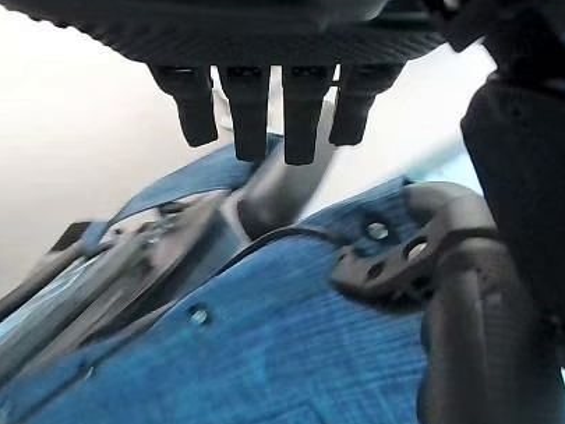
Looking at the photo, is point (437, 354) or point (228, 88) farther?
point (228, 88)

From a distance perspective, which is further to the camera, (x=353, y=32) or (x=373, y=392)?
(x=373, y=392)

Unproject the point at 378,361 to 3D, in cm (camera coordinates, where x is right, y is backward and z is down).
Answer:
(3.5, -15.4, 5.4)

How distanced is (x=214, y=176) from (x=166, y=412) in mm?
120

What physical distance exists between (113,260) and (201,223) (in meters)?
0.055

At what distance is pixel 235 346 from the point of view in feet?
0.582

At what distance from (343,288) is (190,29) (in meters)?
0.090

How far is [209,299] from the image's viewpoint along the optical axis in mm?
176

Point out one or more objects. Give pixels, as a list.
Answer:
- black handle [475, 328]

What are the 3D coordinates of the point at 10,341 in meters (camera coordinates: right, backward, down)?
(-0.182, -0.286, 0.086)

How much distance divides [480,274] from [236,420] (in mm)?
152

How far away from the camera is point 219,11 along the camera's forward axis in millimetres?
58

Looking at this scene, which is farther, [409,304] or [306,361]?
[306,361]

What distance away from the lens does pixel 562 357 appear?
6.7 cm

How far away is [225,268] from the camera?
183 millimetres

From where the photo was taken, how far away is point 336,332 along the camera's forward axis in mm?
157

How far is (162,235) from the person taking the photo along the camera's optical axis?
0.742 feet

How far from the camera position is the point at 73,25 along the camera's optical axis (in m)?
0.062
